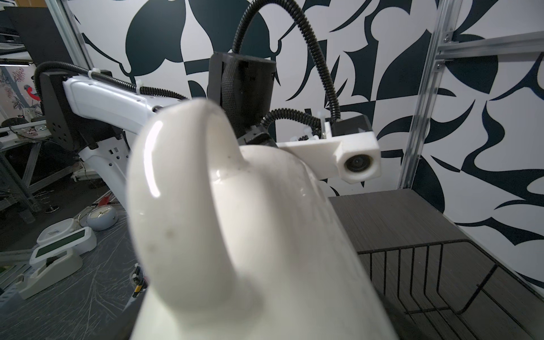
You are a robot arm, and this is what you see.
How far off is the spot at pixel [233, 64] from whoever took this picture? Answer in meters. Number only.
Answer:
0.17
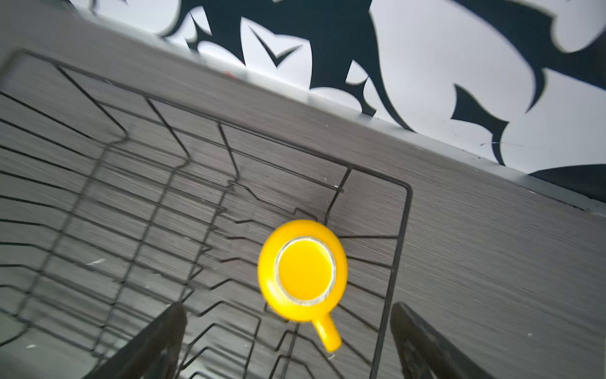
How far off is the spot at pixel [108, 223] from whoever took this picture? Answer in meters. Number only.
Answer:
0.31
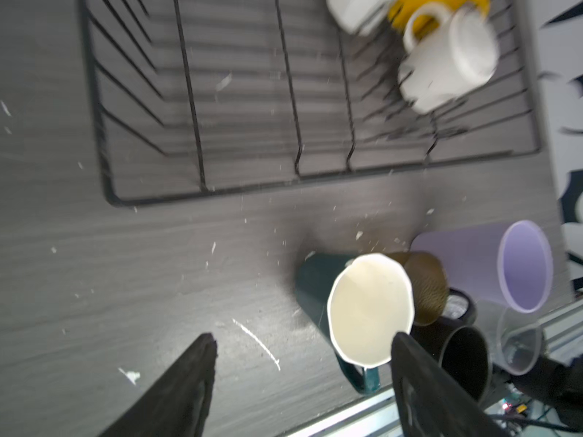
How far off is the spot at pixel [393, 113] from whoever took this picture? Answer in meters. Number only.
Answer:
0.35
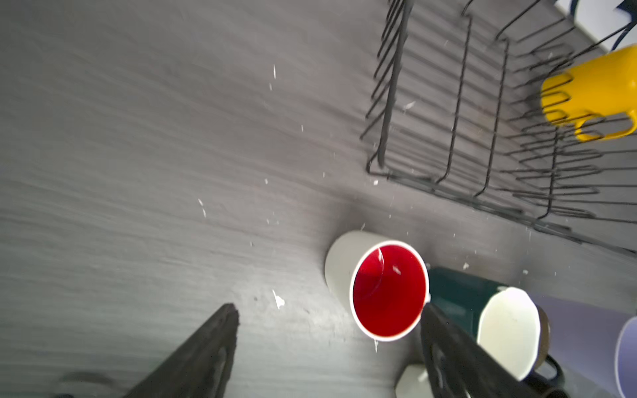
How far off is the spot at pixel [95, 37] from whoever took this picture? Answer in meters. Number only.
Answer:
0.21
